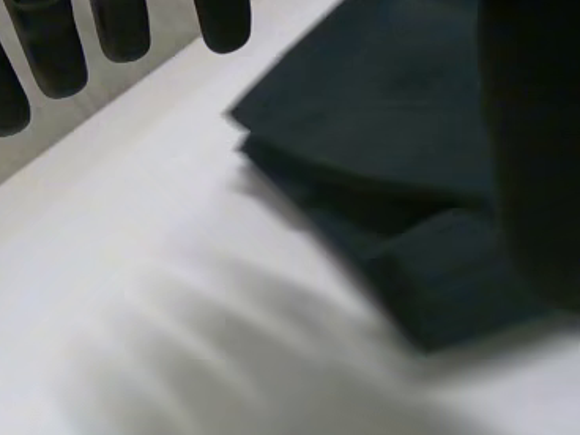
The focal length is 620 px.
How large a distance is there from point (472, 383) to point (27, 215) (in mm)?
402

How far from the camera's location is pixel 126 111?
0.61 m

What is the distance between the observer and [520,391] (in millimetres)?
247

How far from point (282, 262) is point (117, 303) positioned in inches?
4.30

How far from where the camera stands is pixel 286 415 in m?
0.27

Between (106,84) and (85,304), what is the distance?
336 millimetres

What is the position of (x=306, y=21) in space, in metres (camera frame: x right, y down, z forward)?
(0.014, -0.187, 0.601)

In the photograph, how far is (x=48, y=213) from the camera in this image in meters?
0.50

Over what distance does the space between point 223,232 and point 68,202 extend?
17.9 centimetres

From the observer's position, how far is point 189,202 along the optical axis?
0.43 meters

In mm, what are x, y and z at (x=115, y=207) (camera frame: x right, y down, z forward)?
(-134, -8, 467)

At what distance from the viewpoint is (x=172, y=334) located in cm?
33.7

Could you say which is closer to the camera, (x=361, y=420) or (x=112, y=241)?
(x=361, y=420)

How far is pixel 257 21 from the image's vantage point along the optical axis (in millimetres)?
662

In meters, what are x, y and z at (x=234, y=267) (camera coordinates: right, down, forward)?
(-0.034, 0.030, 0.365)

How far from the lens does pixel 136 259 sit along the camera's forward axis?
40.5cm

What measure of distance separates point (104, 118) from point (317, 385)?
0.43m

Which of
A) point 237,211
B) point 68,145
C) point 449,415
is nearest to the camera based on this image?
point 449,415

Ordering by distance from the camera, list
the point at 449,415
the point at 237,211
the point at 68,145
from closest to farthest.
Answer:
the point at 449,415
the point at 237,211
the point at 68,145

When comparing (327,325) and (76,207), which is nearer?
(327,325)

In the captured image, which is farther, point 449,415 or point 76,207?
point 76,207

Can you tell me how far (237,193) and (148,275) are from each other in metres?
0.08

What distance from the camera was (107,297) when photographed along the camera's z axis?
0.38 metres
